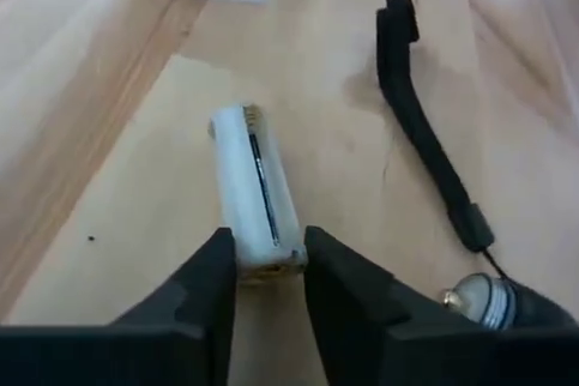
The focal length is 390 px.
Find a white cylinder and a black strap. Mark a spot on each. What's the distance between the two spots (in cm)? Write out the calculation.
White cylinder: pixel (252, 185), depth ≈ 10.7 cm
Black strap: pixel (422, 125), depth ≈ 15.2 cm
Offset across the image ≈ 7.3 cm
Depth offset = 15.2 − 10.7 = 4.5 cm
Distance = √(offset across the image² + depth offset²) = √(7.3² + 4.5²) = 8.6 cm
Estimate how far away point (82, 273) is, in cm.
10.2
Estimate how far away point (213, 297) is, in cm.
6.7
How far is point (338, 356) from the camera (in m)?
0.079
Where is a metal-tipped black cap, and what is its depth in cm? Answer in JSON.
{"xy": [489, 302], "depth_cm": 9.7}
